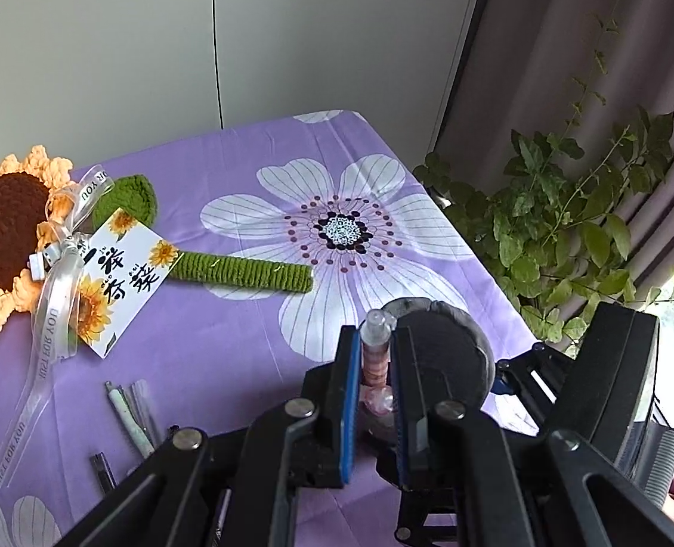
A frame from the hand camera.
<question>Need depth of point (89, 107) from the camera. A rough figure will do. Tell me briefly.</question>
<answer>Depth: 472 millimetres.</answer>
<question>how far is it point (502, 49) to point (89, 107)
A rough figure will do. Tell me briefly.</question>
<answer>Approximately 838 millimetres.</answer>
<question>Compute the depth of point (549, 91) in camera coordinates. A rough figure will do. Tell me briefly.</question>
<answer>Around 576 millimetres.</answer>
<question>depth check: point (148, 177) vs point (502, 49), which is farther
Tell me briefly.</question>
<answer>Point (502, 49), by depth.</answer>
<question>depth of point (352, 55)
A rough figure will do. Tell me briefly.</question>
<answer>Roughly 616 millimetres from the viewpoint.</answer>
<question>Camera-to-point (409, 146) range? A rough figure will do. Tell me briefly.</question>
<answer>I'd say 885 millimetres.</answer>
